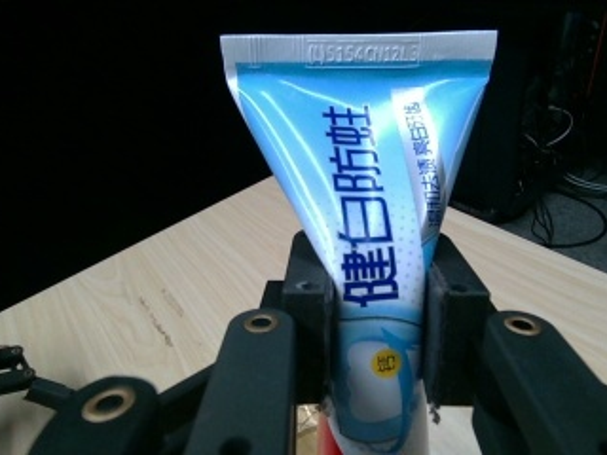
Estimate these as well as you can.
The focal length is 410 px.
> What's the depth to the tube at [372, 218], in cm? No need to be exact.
roughly 8 centimetres
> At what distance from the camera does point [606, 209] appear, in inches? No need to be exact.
roughly 55 inches
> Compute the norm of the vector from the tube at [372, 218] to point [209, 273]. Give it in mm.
roughly 408 millimetres
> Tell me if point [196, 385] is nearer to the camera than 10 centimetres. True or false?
true
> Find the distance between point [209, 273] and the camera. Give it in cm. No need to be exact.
roughly 47 centimetres
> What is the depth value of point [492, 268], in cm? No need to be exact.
roughly 39 centimetres
